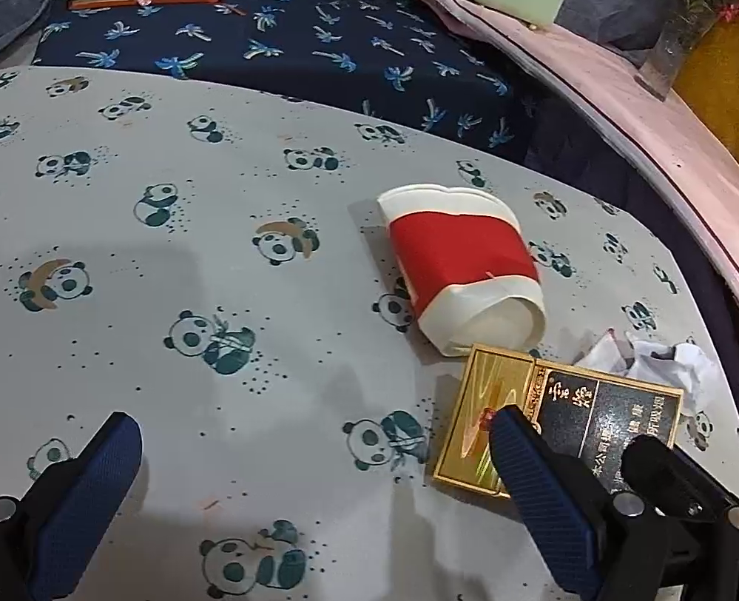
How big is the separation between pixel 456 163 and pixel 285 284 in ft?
0.595

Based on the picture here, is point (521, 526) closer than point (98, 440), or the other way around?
point (98, 440)

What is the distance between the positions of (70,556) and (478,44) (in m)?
0.814

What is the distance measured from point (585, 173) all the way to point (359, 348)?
623 millimetres

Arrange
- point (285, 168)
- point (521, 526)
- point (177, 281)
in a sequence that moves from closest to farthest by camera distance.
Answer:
1. point (521, 526)
2. point (177, 281)
3. point (285, 168)

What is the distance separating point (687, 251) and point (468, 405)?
1.623ft

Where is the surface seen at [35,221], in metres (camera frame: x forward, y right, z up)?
(0.180, -0.165, 0.039)

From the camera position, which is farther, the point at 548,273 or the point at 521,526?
the point at 548,273

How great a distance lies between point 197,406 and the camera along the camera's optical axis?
0.157m

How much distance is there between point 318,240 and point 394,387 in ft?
0.285

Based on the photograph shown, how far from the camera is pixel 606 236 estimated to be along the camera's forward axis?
33.9cm

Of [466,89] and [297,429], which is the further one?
[466,89]

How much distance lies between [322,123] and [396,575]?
11.03 inches

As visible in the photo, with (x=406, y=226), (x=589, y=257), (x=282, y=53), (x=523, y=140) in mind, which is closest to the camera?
(x=406, y=226)

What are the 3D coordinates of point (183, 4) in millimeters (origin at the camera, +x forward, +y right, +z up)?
(471, -234, 392)

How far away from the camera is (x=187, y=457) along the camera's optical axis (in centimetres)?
14.4

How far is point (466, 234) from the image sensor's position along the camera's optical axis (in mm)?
207

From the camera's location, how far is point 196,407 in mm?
157

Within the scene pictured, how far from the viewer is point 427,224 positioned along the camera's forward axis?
0.207m

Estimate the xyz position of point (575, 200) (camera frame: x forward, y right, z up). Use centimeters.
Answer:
(36.0, 18.0, 8.4)

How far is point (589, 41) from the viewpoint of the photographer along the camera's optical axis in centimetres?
92.6

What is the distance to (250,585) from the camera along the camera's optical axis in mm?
124

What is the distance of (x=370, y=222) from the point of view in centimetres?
25.2
